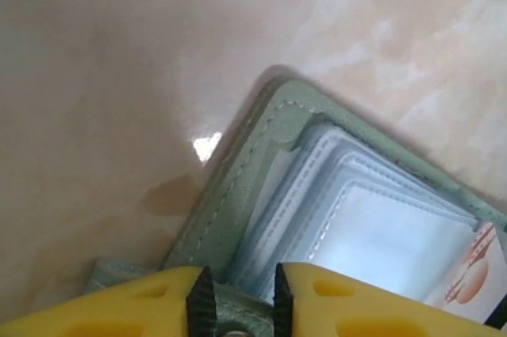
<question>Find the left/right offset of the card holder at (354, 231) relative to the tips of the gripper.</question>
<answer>right by 0.023 meters</answer>
